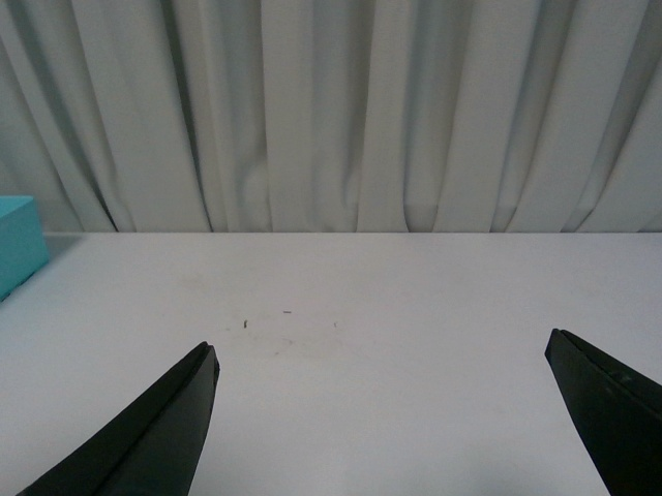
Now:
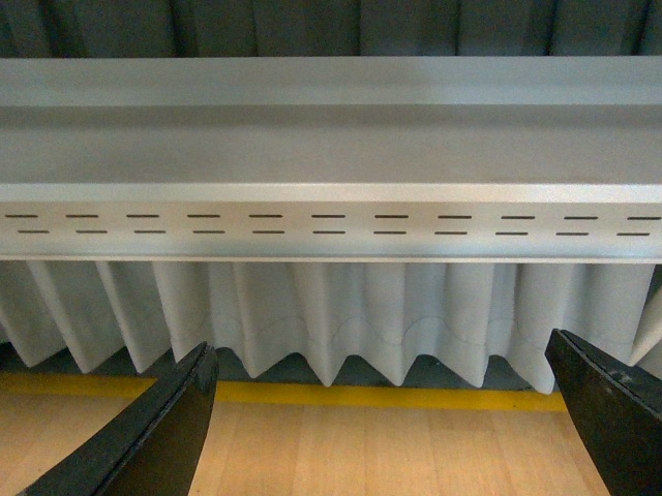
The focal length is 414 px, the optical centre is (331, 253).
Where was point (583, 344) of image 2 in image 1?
on the gripper
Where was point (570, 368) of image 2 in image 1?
on the gripper
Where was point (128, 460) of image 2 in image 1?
on the gripper
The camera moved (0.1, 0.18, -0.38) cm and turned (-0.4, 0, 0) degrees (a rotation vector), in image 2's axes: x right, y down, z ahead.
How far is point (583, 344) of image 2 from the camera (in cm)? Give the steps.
In image 1: it moves with the camera, so can't triangulate
Depth by eye ≈ 8.7 cm
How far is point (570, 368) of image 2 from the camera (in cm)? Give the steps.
In image 1: it moves with the camera, so can't triangulate
Depth by eye ≈ 9.1 cm
